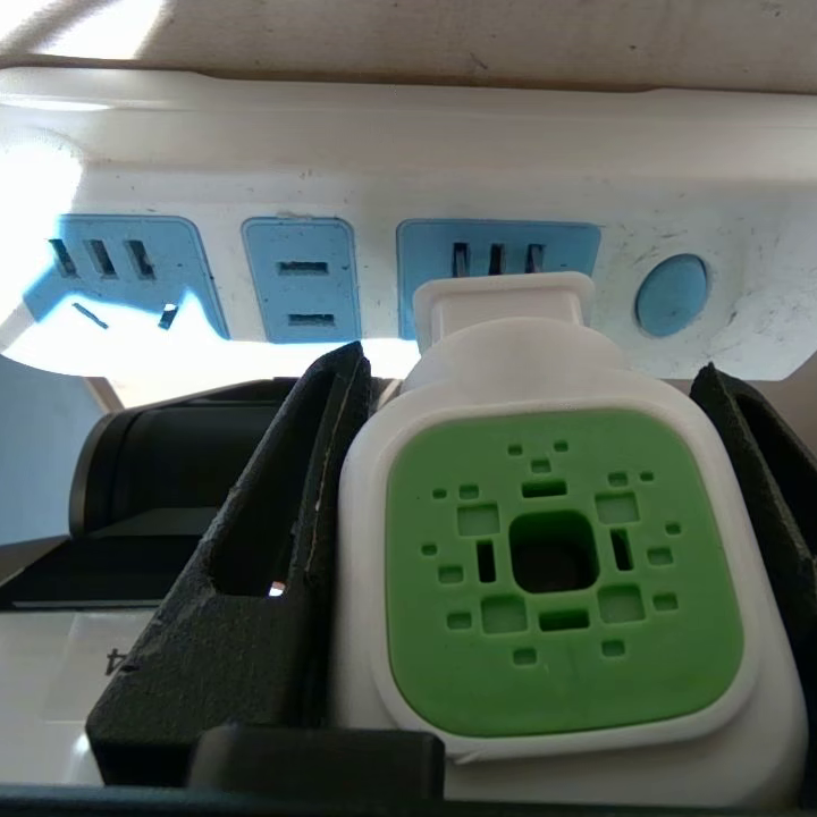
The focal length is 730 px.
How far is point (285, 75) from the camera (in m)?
0.16
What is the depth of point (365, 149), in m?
0.15
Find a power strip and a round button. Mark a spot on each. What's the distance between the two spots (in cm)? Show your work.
Power strip: at (378, 171), depth ≈ 15.1 cm
Round button: at (671, 294), depth ≈ 17.4 cm
Offset across the image ≈ 7.0 cm
Depth offset = 17.4 − 15.1 = 2.3 cm
Total distance = √(offset across the image² + depth offset²) = √(7.0² + 2.3²) = 7.4 cm
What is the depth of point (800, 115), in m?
0.17
